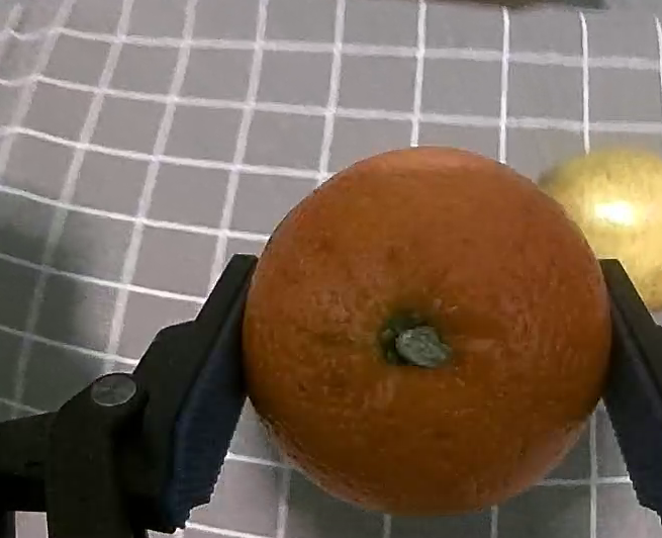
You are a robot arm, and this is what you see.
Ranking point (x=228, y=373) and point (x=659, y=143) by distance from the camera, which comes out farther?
point (x=659, y=143)
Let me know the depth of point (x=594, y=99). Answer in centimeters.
26.5
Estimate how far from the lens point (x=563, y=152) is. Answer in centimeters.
26.7
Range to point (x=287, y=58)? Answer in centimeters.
29.2
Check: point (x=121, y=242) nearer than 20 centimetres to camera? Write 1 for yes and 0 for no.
0
